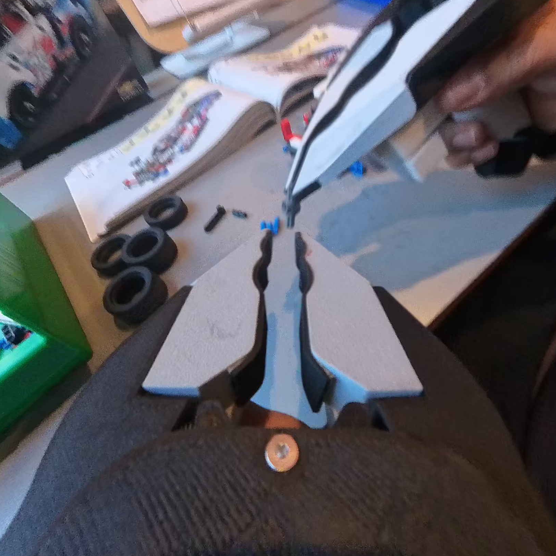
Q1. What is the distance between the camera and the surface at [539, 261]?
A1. 24.9 cm from the camera.

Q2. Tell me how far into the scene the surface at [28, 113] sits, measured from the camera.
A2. It's 46.4 cm away.

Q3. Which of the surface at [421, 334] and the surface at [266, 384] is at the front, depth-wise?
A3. The surface at [421, 334] is in front.

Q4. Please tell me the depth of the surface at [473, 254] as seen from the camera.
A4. It's 18.7 cm away.

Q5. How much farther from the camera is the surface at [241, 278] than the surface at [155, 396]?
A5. by 3.3 cm

